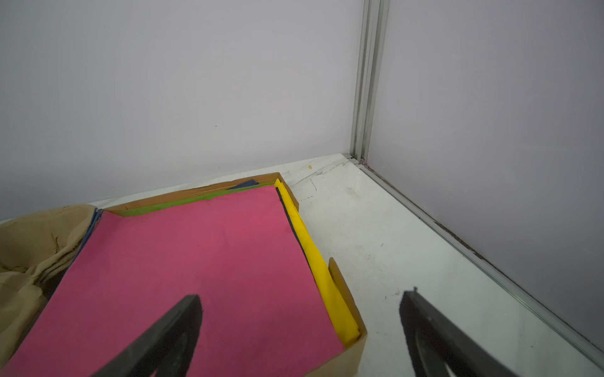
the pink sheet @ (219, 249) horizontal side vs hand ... left
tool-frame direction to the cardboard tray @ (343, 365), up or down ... down
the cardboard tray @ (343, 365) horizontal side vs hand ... right
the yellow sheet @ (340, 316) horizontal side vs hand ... right
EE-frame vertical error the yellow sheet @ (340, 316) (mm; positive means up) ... -56
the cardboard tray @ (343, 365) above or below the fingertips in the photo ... below
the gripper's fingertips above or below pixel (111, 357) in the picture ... above
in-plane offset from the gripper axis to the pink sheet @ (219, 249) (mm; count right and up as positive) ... [-74, -49]
